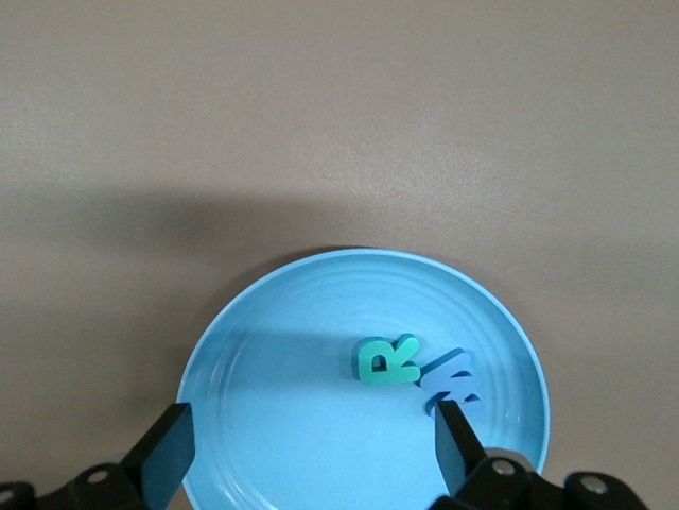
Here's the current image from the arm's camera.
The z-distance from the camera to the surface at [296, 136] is 0.218 meters.
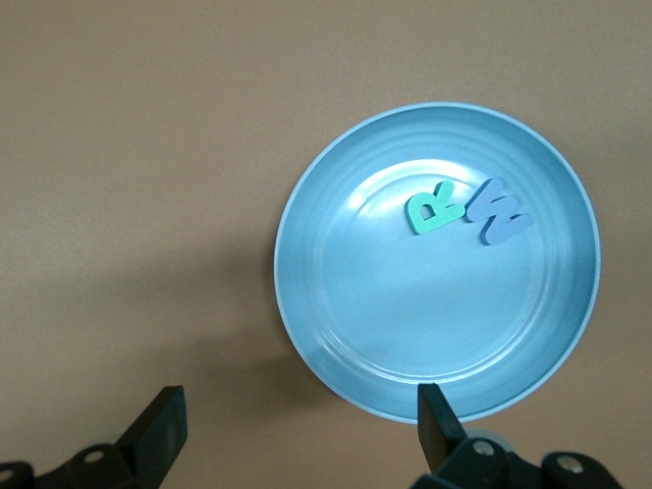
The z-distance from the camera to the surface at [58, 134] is 0.254 meters.
